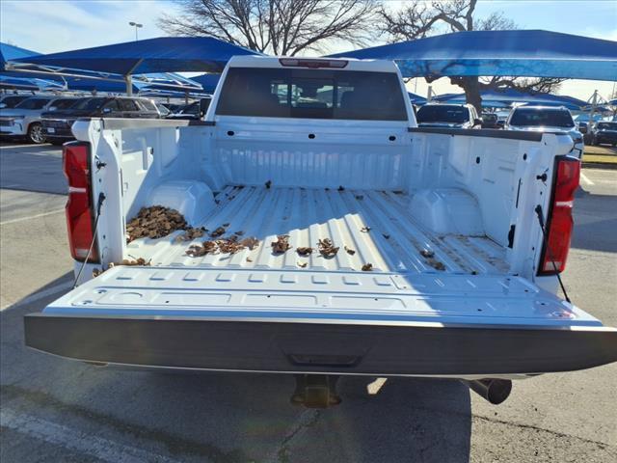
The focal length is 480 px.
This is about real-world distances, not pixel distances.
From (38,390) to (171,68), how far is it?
22.4 metres

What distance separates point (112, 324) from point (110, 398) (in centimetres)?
151

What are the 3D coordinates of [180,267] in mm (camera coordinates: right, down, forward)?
(-693, 196, 2584)

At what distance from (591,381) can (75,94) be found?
43377mm

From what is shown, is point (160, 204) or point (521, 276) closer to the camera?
point (521, 276)

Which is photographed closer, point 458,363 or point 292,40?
point 458,363

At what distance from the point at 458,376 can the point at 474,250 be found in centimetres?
117

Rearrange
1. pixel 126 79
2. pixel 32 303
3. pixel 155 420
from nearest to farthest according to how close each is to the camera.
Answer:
1. pixel 155 420
2. pixel 32 303
3. pixel 126 79

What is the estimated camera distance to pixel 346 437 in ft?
9.25

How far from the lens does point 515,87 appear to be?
35.2m

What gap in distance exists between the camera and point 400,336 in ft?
6.29

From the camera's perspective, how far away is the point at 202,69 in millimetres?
22875

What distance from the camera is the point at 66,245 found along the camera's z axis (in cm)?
647

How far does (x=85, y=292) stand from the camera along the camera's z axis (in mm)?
2201

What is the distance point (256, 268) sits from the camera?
2590 mm

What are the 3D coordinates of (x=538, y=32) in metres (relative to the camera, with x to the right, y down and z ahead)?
(8.14, -7.05, 16.86)

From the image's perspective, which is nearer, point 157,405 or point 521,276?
point 521,276

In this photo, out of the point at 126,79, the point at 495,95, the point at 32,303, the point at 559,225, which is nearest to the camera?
the point at 559,225

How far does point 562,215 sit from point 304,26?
34.3m

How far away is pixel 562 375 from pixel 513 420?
0.84 m

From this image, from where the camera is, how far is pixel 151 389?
3297 mm

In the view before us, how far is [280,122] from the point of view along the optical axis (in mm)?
4922

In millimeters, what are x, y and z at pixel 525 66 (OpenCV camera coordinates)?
(7479, -5688, 16375)
